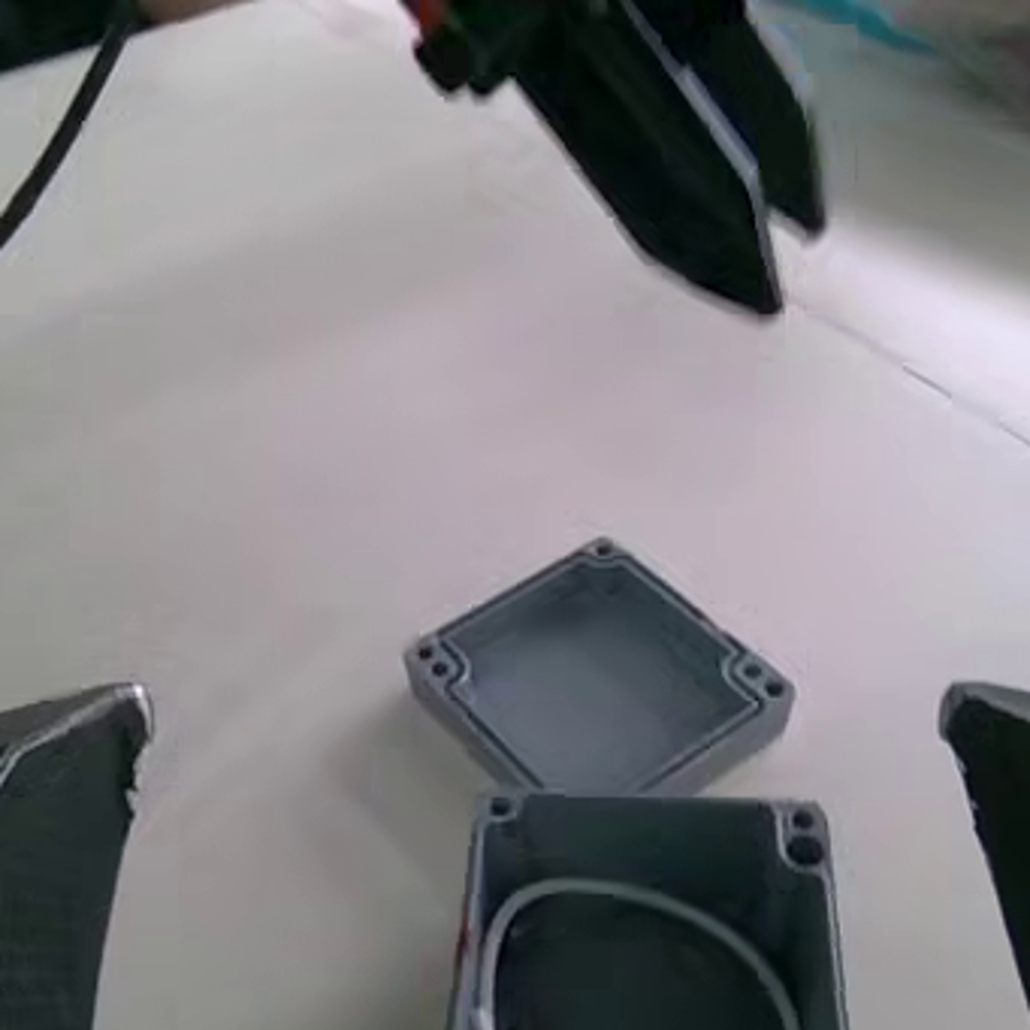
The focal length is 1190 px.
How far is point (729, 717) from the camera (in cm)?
28.7
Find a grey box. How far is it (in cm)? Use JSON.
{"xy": [747, 862], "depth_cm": 22.9}
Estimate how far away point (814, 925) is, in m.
0.214
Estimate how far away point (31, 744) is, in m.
0.079
